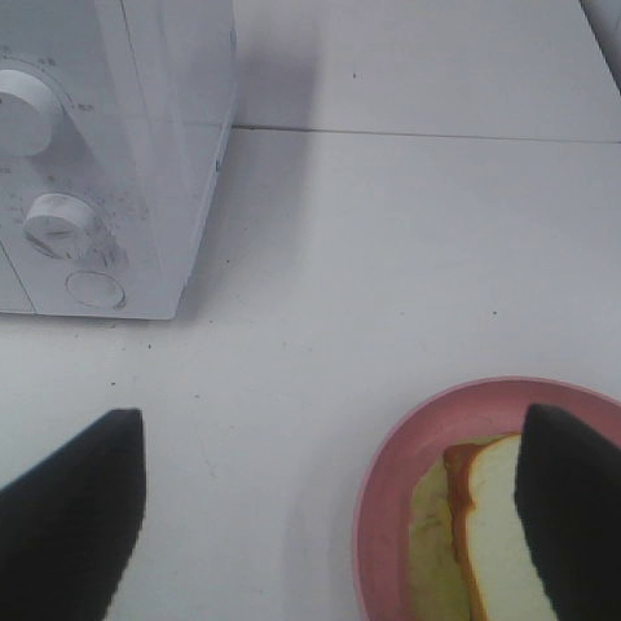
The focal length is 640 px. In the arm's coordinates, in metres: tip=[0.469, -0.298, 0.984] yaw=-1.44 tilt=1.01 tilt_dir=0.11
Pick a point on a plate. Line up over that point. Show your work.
Plate: pixel (501, 403)
Going straight down, the gripper lands: below the image
Gap right in the image ≈ 0.116 m
Gap up in the image ≈ 0.131 m
Image right, in the arm's axes = (cos(yaw), sin(yaw)) = (cos(-1.44), sin(-1.44)) = (0.130, -0.991)
Image up, in the arm's axes = (-sin(yaw), cos(yaw)) = (0.991, 0.130)
Move = gap right × image right + gap up × image up = 0.116 × (0.130, -0.991) + 0.131 × (0.991, 0.130) = (0.145, -0.098) m
Target = tip + move = (0.469, -0.298) + (0.145, -0.098) = (0.614, -0.396) m
Distance to move = √(0.145² + (-0.098)²) = 0.175 m
Lined up before moving (within 0.02 m)? 0.175 ≥ 0.02, so no
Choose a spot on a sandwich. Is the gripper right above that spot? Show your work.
Sandwich: pixel (488, 531)
Going straight down, the gripper lands: below the image
Gap right in the image ≈ 0.085 m
Gap up in the image ≈ 0.045 m
Image right, in the arm's axes = (cos(yaw), sin(yaw)) = (cos(-1.44), sin(-1.44)) = (0.130, -0.991)
Image up, in the arm's axes = (-sin(yaw), cos(yaw)) = (0.991, 0.130)
Move = gap right × image right + gap up × image up = 0.085 × (0.130, -0.991) + 0.045 × (0.991, 0.130) = (0.056, -0.078) m
Target = tip + move = (0.469, -0.298) + (0.056, -0.078) = (0.525, -0.376) m
Distance to move = √(0.056² + (-0.078)²) = 0.096 m
Lined up (within 0.02 m)? 0.096 ≥ 0.02, so no
